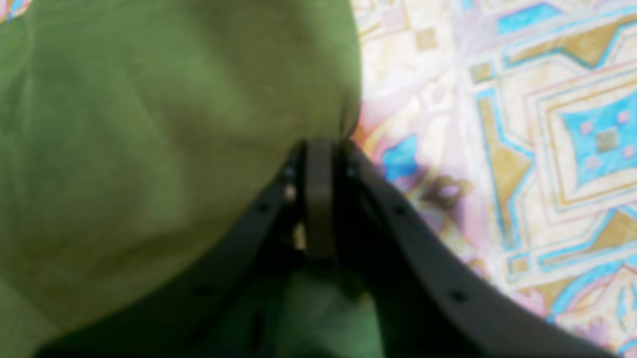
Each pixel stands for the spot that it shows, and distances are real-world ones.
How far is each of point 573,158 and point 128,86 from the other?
0.548 ft

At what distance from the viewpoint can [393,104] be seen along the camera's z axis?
0.114 m

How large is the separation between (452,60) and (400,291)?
8.4cm

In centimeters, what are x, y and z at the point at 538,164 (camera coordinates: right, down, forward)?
(8.1, -0.5, 11.1)

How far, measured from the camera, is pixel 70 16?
11.7 cm

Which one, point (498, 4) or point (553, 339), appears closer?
point (553, 339)

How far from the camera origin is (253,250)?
0.069 m

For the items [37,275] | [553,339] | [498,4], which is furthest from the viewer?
[37,275]

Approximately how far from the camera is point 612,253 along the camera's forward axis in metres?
0.112

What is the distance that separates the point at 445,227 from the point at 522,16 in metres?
0.080

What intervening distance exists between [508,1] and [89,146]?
0.534 ft

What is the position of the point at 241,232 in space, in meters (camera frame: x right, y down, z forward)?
(-0.019, 0.013, 0.076)

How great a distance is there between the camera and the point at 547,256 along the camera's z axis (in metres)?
0.114

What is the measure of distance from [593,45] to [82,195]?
0.197 meters

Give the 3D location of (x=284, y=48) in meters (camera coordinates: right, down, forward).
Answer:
(-0.012, -0.048, 0.114)

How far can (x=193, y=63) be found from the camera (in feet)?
0.380

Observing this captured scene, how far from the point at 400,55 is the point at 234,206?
3.27 inches

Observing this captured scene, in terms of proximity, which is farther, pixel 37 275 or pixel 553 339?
pixel 37 275

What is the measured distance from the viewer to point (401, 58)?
0.112 meters

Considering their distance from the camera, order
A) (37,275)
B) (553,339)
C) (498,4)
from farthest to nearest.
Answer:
(37,275)
(498,4)
(553,339)

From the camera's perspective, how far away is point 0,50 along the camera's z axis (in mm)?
122

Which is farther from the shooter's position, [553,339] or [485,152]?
[485,152]

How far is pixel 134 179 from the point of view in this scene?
122mm
